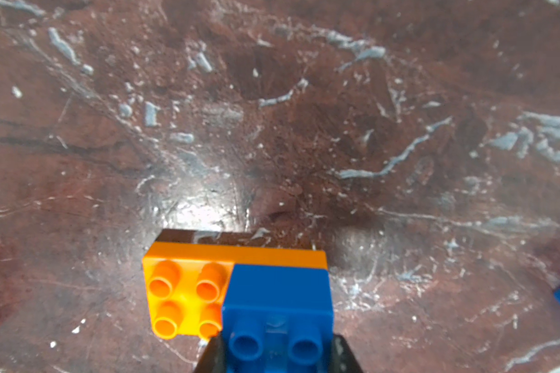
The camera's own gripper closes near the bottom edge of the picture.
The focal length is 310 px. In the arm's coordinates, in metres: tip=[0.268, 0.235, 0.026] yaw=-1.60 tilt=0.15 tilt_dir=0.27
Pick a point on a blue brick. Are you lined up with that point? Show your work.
Blue brick: pixel (277, 309)
Where the gripper would land: (276, 350)
Gap right in the picture ≈ 0.000 m
Gap up in the picture ≈ 0.019 m
Picture right, in the arm's axes = (cos(yaw), sin(yaw)) = (cos(-1.60), sin(-1.60)) = (-0.029, -1.000)
Picture up, in the arm's axes = (-sin(yaw), cos(yaw)) = (1.000, -0.029)
Move = gap right × picture right + gap up × picture up = 0.000 × (-0.029, -1.000) + 0.019 × (1.000, -0.029) = (0.019, -0.001) m
Target = tip + move = (0.268, 0.235) + (0.019, -0.001) = (0.287, 0.234) m
Length of the move = √(0.019² + (-0.001)²) = 0.019 m
Lined up (within 0.02 m)? 0.019 < 0.02, so yes
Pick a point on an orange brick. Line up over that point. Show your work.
Orange brick: pixel (182, 298)
Where the gripper would land: (276, 350)
Gap right in the picture ≈ -0.033 m
Gap up in the picture ≈ 0.005 m
Picture right, in the arm's axes = (cos(yaw), sin(yaw)) = (cos(-1.60), sin(-1.60)) = (-0.029, -1.000)
Picture up, in the arm's axes = (-sin(yaw), cos(yaw)) = (1.000, -0.029)
Move = gap right × picture right + gap up × picture up = -0.033 × (-0.029, -1.000) + 0.005 × (1.000, -0.029) = (0.006, 0.033) m
Target = tip + move = (0.268, 0.235) + (0.006, 0.033) = (0.274, 0.268) m
Length of the move = √(0.006² + 0.033²) = 0.034 m
Lined up to begin with (within 0.02 m)? 0.034 ≥ 0.02, so no
